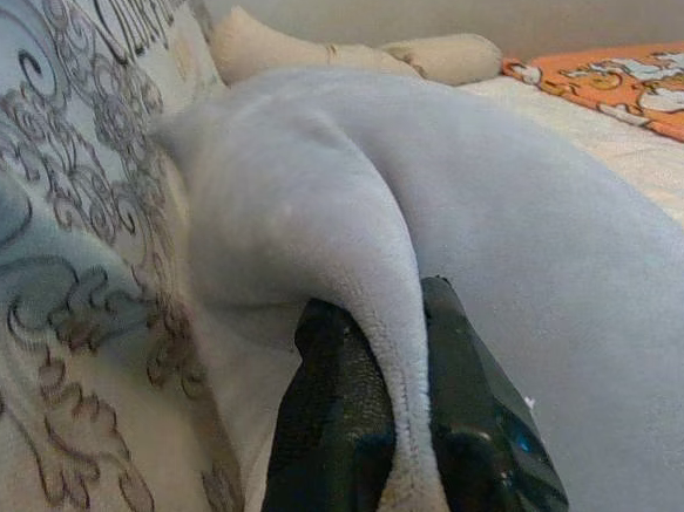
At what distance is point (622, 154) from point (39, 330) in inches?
34.99

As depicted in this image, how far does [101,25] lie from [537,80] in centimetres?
109.1

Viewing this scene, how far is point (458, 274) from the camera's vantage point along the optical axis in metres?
0.105

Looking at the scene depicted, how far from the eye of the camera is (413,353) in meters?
0.064

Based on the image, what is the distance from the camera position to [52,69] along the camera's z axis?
21.5 centimetres

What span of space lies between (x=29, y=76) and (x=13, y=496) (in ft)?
0.529

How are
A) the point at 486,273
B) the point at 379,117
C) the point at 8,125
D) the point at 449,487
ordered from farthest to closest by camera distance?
the point at 8,125 → the point at 379,117 → the point at 486,273 → the point at 449,487

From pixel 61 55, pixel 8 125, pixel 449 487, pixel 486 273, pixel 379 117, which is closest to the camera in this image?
pixel 449 487

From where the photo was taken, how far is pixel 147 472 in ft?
0.544

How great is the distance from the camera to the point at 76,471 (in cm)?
13.3

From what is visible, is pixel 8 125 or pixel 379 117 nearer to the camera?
pixel 379 117

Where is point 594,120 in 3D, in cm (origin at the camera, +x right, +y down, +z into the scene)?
(49.4, -26.6, 93.6)

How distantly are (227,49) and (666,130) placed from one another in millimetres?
865

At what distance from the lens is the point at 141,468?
0.164 meters

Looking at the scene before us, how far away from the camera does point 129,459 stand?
6.25 inches

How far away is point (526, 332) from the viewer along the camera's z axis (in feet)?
0.318

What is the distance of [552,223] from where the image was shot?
11.5 cm

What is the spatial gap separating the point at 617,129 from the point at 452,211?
950 millimetres

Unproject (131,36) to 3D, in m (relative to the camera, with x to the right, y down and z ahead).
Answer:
(-0.159, -0.166, 0.366)

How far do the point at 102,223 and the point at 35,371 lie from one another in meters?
0.092

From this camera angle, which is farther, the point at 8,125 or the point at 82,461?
the point at 8,125

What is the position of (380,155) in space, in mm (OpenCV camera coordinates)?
(10, -25, 120)
